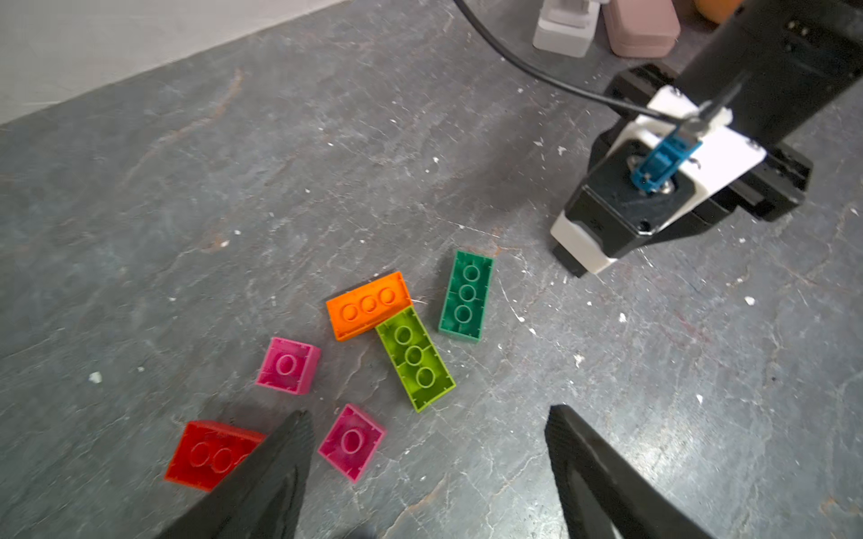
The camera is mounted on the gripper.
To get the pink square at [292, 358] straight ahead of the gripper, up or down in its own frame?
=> Down
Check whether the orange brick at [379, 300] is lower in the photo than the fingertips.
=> No
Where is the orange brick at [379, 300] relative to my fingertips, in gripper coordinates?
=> Left by 4.2 cm, down by 5.3 cm and forward by 14.5 cm
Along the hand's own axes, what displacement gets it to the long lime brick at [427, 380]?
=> Left by 0.3 cm, down by 8.2 cm and forward by 9.3 cm
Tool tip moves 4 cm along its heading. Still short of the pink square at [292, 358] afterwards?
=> Yes
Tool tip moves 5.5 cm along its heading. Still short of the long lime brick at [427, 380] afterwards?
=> Yes
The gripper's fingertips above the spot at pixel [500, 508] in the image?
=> Yes
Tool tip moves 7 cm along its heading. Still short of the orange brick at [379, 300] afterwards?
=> Yes
